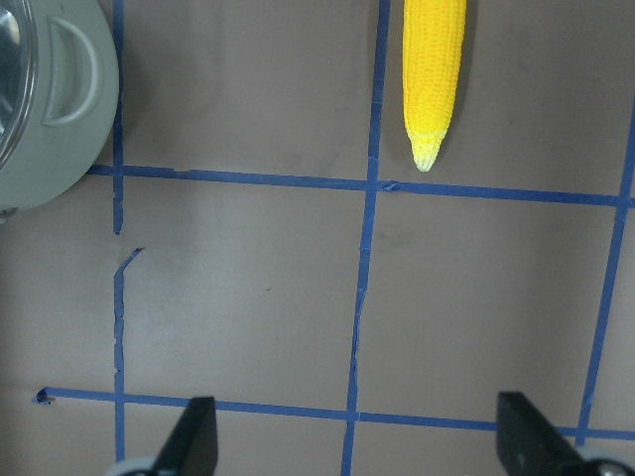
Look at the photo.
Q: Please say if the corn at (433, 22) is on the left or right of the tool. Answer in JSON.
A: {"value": "right"}
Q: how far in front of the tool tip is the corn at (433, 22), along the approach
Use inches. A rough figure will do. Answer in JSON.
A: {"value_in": 9}
